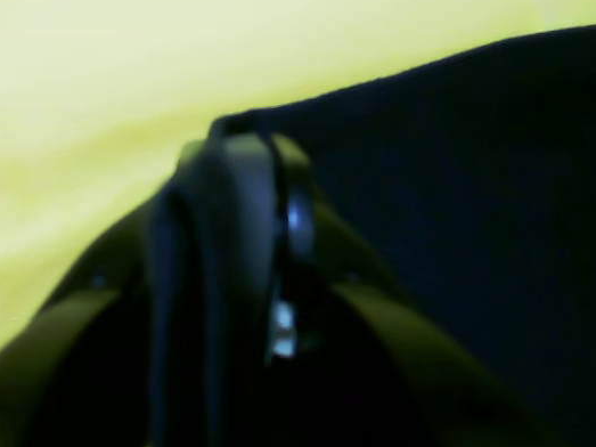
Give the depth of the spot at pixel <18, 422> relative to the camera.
Somewhere near 6.0 centimetres.

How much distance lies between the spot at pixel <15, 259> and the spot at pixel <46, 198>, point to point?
roughly 1.7 centimetres

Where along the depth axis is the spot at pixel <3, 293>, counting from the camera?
The spot at pixel <3, 293> sits about 13.6 centimetres away.

